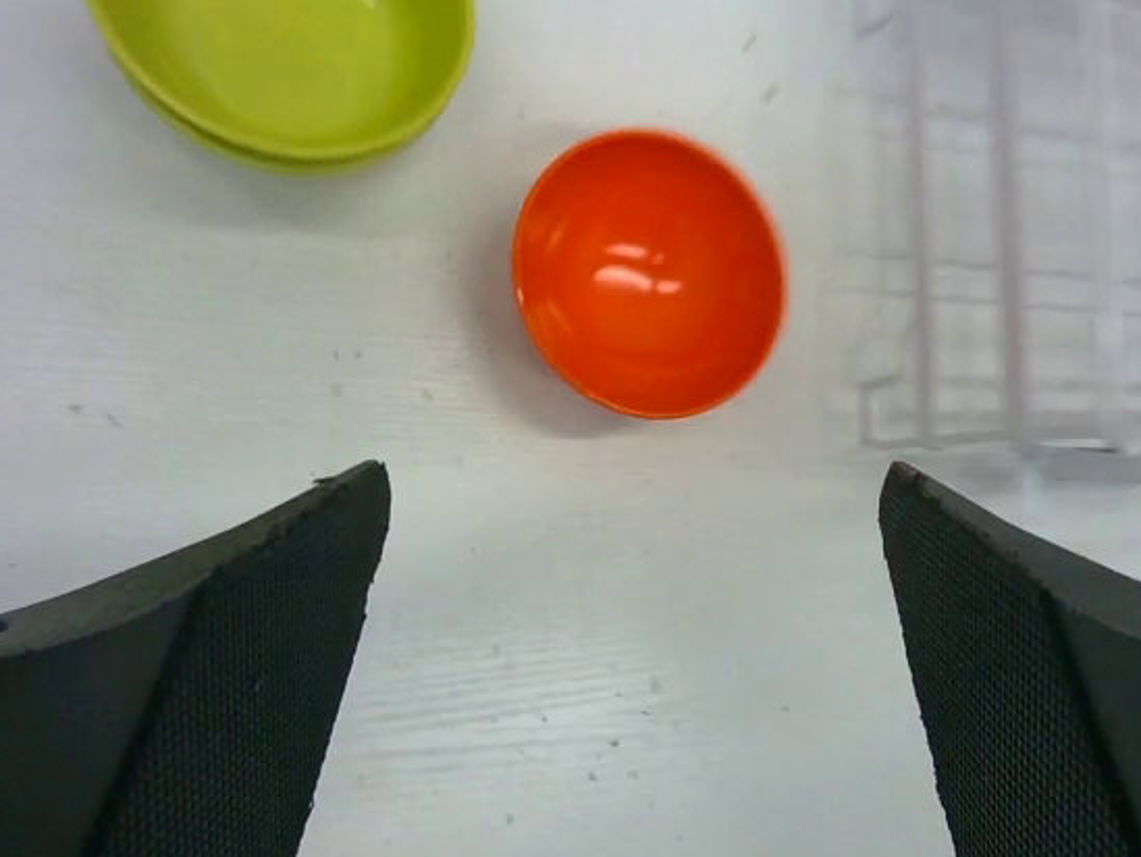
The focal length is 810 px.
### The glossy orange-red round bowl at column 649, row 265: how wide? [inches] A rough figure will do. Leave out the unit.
4

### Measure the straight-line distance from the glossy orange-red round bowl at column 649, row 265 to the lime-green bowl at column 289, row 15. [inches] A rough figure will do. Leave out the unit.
6

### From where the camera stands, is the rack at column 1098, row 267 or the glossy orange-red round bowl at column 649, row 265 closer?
glossy orange-red round bowl

